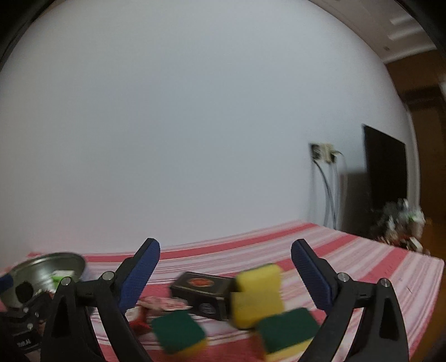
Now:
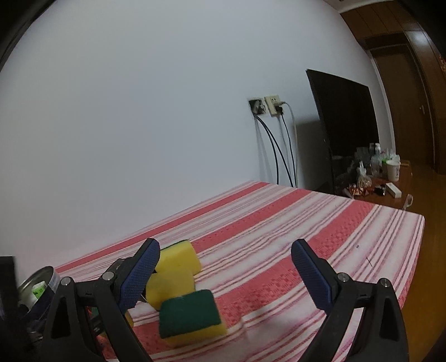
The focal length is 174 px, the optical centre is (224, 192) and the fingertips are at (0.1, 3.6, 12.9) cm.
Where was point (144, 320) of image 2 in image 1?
[221, 339]
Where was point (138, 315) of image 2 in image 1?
[213, 333]
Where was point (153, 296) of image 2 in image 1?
[242, 314]
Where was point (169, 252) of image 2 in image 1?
[258, 273]
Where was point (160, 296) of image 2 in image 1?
[251, 314]
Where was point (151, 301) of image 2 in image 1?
[237, 319]
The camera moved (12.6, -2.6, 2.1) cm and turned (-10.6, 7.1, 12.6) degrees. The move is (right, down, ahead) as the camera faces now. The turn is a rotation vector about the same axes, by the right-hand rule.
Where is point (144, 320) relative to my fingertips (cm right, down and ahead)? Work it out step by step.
In image 1: (221, 339)
Lens distortion: too large to triangulate
Depth ~ 17.6 cm
Right of the camera ~ -11.3 cm
Down from the camera ~ 18.1 cm
Offset = (right, down, depth) - fingertips = (-11.3, 18.1, 17.6) - (0.1, 3.6, 12.9) = (-11.4, 14.5, 4.7) cm
Between the fingers? no
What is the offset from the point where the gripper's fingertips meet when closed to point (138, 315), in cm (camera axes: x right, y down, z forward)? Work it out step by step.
In image 1: (213, 333)
Lens distortion: too large to triangulate
Depth ~ 18.6 cm
Right of the camera ~ -12.8 cm
Down from the camera ~ 18.2 cm
Offset = (right, down, depth) - fingertips = (-12.8, 18.2, 18.6) - (0.1, 3.6, 12.9) = (-12.9, 14.6, 5.7) cm
Between the fingers? no
